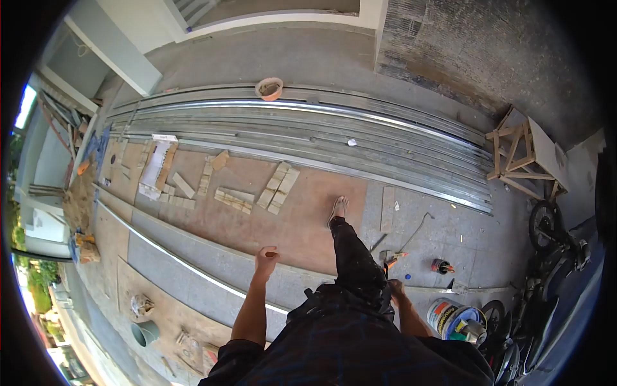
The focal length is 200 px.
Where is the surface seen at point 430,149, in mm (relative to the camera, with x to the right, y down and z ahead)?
(976, -387, 1360)

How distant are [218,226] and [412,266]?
1.518m

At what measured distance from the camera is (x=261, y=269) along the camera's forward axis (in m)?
0.550

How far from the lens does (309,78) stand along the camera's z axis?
63.16 inches

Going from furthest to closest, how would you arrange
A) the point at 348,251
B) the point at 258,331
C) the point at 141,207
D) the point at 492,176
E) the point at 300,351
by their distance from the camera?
1. the point at 141,207
2. the point at 492,176
3. the point at 348,251
4. the point at 258,331
5. the point at 300,351

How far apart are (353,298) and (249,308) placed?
272 mm

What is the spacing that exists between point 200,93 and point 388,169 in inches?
81.06

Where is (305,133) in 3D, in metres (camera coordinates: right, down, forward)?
(-0.035, -0.499, 1.480)

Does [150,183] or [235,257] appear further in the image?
[150,183]

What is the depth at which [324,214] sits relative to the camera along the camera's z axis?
1.347 m

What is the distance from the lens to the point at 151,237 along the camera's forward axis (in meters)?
1.438

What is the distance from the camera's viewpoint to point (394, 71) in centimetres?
143.3

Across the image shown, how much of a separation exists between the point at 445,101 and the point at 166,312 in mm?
3372

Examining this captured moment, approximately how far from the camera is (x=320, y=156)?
144.0 centimetres

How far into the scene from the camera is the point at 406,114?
135.1 cm

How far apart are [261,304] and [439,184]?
1455 millimetres

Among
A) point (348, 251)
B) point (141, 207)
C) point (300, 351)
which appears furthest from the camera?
point (141, 207)

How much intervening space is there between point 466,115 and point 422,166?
2.743 feet

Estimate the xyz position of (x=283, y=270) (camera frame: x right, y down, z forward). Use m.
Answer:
(-0.190, 0.516, 1.335)

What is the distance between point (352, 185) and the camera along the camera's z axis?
1388 millimetres

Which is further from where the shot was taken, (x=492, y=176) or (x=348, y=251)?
(x=492, y=176)

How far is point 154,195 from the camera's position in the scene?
151.5 cm
